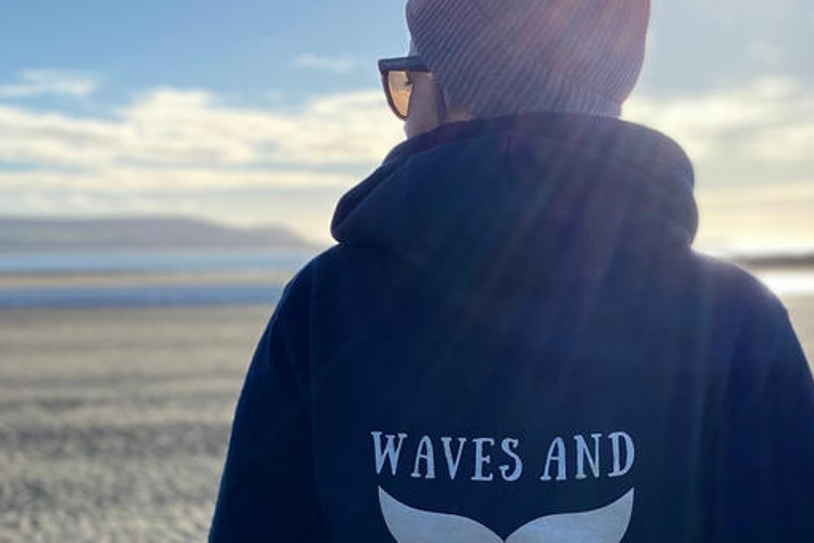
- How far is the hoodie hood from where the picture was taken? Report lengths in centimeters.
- It's about 150 cm away.
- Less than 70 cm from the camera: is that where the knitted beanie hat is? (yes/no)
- no
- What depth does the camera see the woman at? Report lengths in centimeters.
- Maybe 153 cm.
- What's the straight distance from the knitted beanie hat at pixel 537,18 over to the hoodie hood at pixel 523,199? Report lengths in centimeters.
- It comes to 18 cm.
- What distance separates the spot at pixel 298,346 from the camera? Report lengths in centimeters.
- It's roughly 158 cm from the lens.
